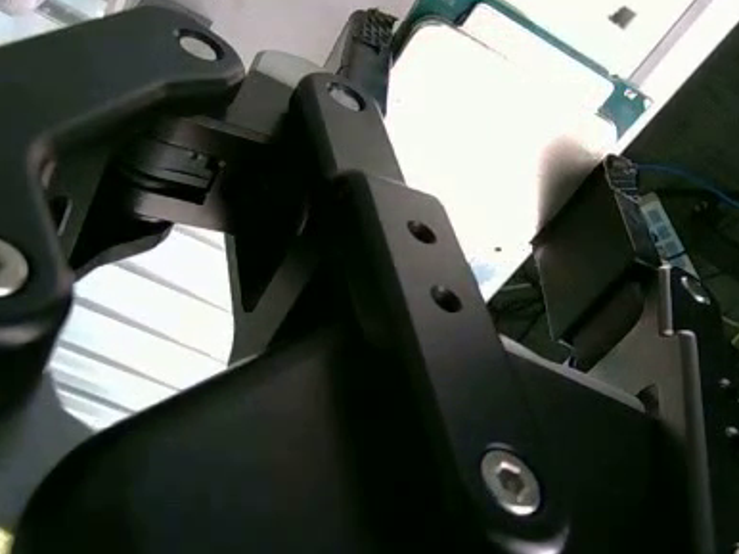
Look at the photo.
(1) Camera-to-spot at column 726, row 6 range? A rough figure will do.
Solution: Measured from the camera, the spot at column 726, row 6 is 30 centimetres away.
(2) Need depth of the spot at column 324, row 259 from the camera. A rough figure will do.
Solution: The camera sees the spot at column 324, row 259 at a depth of 10 centimetres.
(3) What's farther from the viewpoint: the spot at column 203, row 367 or the spot at column 106, row 50?
Solution: Ranking the spot at column 203, row 367 and the spot at column 106, row 50 by depth, the farther comes out as the spot at column 203, row 367.
(4) how much behind the spot at column 498, row 56 is the spot at column 701, row 112
A rough figure will do.
Solution: Subtracting the depth of the spot at column 498, row 56 from that of the spot at column 701, row 112 gives 103 centimetres.
(5) Estimate the true distance between the spot at column 701, row 112 and the spot at column 324, row 259. A rough figure will do.
Solution: From the spot at column 701, row 112 to the spot at column 324, row 259 it is 122 centimetres.
(6) So is the spot at column 496, row 422 further from the camera than 10 centimetres, would you say? (Y/N)
Solution: N
